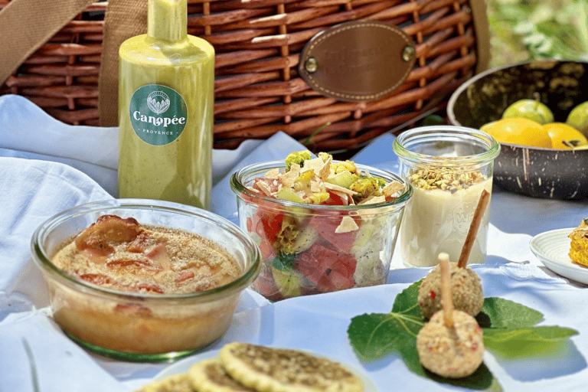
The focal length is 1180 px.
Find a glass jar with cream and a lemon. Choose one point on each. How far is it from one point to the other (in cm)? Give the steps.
Glass jar with cream: at (443, 191), depth ≈ 73.4 cm
Lemon: at (520, 132), depth ≈ 83.9 cm
Offset in the image plane ≈ 8.0 cm
Depth offset = 83.9 - 73.4 = 10.5 cm
Total distance = √(offset in the image plane² + depth offset²) = √(8.0² + 10.5²) = 13.2 cm
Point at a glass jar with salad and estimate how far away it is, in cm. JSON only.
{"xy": [319, 223], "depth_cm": 67.5}
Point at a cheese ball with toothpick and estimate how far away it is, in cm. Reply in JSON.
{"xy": [450, 336], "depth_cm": 60.7}
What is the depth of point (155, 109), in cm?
72.5
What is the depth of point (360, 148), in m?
0.921
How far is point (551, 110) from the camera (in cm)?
94.4
